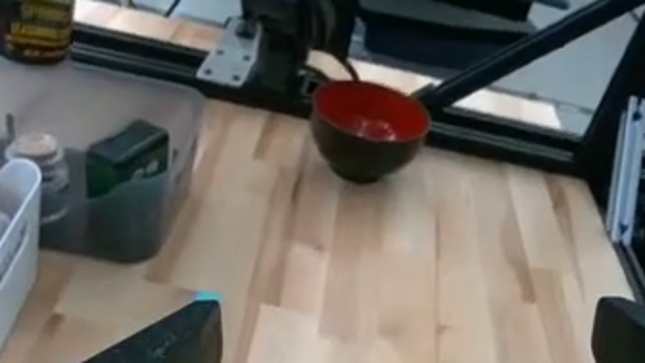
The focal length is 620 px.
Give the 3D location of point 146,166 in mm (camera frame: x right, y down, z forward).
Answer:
(-120, -10, 436)

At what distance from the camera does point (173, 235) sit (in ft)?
1.627

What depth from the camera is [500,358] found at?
446 millimetres

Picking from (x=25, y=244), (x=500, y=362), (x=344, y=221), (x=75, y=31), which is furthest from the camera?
(x=75, y=31)

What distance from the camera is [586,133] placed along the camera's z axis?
67.6cm

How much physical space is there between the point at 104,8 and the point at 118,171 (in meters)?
0.463

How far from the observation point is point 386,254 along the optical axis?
0.522 metres

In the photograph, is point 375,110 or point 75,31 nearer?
point 375,110

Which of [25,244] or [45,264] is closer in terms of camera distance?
[25,244]

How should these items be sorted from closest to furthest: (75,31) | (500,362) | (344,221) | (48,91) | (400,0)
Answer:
(500,362)
(344,221)
(48,91)
(75,31)
(400,0)

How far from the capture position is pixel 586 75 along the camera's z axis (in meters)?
2.765

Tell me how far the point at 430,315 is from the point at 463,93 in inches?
11.16

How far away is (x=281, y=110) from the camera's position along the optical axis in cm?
68.3

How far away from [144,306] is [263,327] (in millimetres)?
83

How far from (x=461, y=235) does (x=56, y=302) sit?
339 millimetres

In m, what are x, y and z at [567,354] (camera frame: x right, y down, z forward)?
(0.188, 0.133, 0.461)

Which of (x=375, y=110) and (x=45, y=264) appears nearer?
(x=45, y=264)

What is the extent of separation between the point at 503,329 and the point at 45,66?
14.86 inches

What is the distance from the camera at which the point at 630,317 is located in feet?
0.301

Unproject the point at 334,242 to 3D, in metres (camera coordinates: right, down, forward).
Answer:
(0.011, 0.052, 0.522)

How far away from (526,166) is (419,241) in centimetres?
21.5

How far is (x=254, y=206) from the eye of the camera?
543 mm

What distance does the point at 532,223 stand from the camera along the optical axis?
23.64 inches
